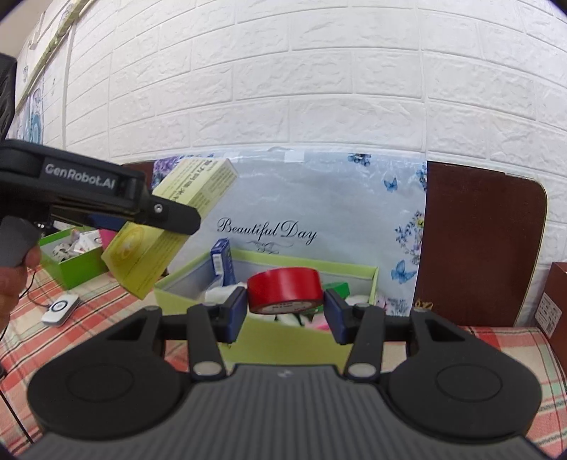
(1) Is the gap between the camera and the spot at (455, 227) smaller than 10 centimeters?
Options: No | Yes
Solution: No
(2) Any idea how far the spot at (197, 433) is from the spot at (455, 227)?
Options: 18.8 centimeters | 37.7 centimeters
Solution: 37.7 centimeters
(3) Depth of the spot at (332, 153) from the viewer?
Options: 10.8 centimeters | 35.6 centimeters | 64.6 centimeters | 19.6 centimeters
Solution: 35.6 centimeters
